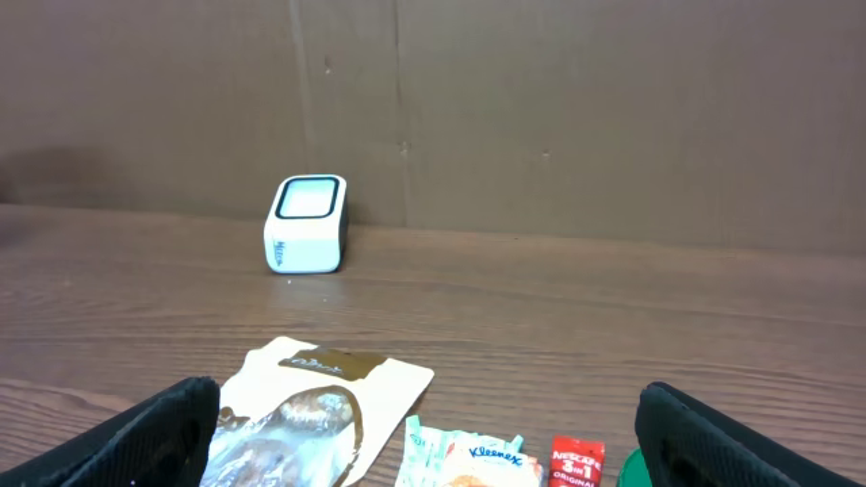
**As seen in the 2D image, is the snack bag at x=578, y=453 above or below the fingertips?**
below

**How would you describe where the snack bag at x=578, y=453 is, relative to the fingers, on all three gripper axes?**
9.6 cm to the right; 17.2 cm down; 13.0 cm forward

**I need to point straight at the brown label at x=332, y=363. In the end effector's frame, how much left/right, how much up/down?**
8.5 cm to the left; 18.2 cm down

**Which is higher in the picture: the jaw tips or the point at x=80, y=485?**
the jaw tips

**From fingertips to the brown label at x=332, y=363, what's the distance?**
30.5 cm

